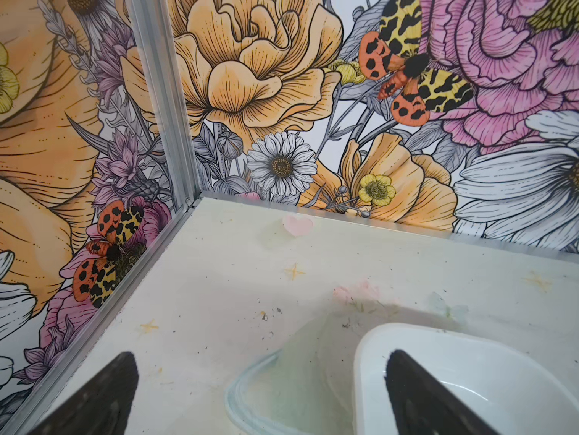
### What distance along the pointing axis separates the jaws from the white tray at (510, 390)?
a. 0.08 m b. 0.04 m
a. 0.08 m

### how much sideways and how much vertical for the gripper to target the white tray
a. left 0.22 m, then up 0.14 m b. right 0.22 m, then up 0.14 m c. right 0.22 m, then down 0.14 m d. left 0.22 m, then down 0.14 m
c. right 0.22 m, then down 0.14 m

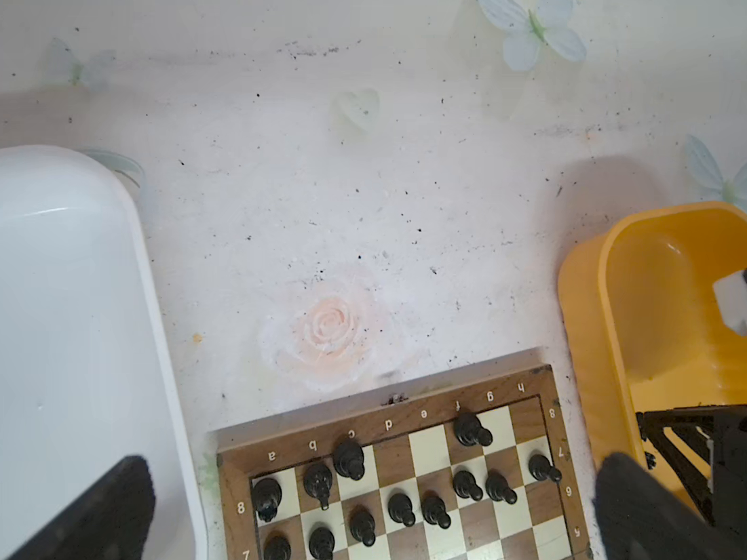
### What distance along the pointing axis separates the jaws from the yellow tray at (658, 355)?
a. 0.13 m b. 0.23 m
b. 0.23 m

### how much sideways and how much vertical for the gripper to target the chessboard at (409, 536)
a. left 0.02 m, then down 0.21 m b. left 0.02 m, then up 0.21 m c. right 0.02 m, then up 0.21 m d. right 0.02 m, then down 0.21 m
d. right 0.02 m, then down 0.21 m

